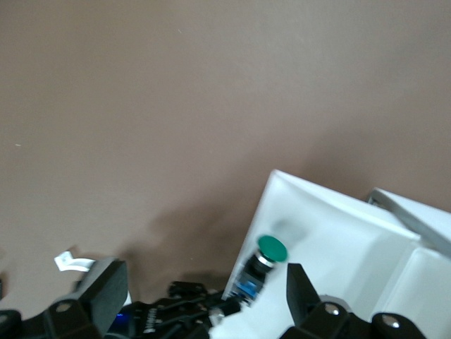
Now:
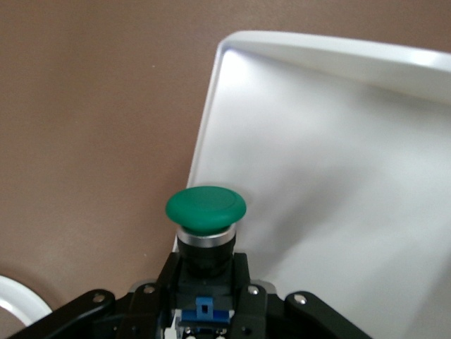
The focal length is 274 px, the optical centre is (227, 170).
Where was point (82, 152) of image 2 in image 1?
[162, 193]
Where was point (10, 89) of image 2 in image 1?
[125, 153]
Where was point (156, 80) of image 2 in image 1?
[211, 157]
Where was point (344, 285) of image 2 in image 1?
hidden
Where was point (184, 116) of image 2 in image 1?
[225, 179]
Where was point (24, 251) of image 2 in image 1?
[115, 248]
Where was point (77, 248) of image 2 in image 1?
[149, 249]
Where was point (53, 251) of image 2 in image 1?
[133, 250]
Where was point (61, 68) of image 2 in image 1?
[157, 145]
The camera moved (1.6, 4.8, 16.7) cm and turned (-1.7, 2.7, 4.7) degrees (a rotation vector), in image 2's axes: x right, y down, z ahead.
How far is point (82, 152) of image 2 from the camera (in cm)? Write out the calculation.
Match in image 1: (162, 193)
Lens distortion: small
Corrected for the turn = (162, 193) rotated by (1.7, -2.7, -4.7) degrees = (150, 191)
Disparity in x = 150 - 82 = 68 px
Pixels from centre = 150 - 227 = -77 px
Depth = (focal length * move right - pixels from centre * move ahead) / disparity = (274 * 1.6 - (-77) * 16.7) / 68 = (438.4 - (-1285.9)) / 68 = 1724.3 / 68 = 25.4 cm
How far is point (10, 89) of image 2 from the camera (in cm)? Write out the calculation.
Match in image 1: (125, 153)
Lens distortion: small
Corrected for the turn = (125, 153) rotated by (1.7, -2.7, -4.7) degrees = (108, 154)
Disparity in x = 108 - 10 = 98 px
Pixels from centre = 108 - 227 = -119 px
Depth = (focal length * move right - pixels from centre * move ahead) / disparity = (274 * 1.6 - (-119) * 16.7) / 98 = (438.4 - (-1987.3)) / 98 = 2425.7 / 98 = 24.8 cm
